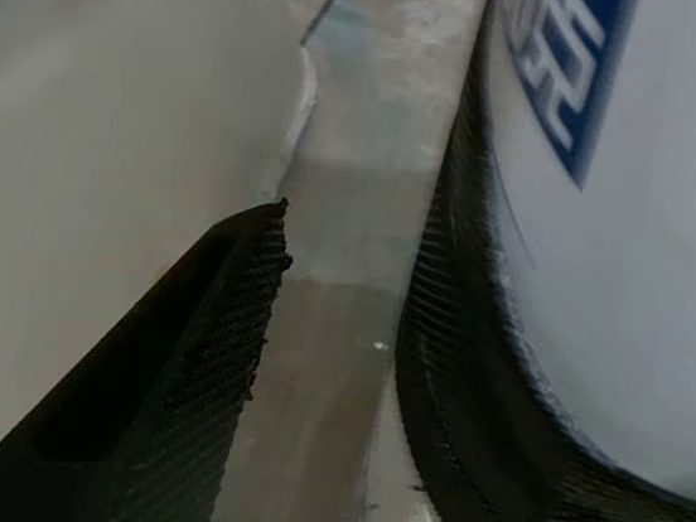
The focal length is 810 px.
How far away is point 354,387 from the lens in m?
0.278

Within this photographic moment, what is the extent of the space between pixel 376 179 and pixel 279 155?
3.8 cm

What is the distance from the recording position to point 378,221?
1.040 feet

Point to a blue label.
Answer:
(571, 40)

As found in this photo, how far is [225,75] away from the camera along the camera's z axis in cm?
25.9

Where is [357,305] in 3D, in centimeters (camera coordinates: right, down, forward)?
(0.4, 1.6, 29.6)

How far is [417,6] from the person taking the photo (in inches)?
15.17

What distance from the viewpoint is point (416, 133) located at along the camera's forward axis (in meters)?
0.343

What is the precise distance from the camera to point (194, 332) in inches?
3.86

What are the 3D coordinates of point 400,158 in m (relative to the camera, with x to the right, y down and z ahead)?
(0.022, -0.042, 0.334)

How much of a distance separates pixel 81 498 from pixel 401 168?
0.868ft

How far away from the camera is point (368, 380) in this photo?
0.919 ft

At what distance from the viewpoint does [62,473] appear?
0.080 m
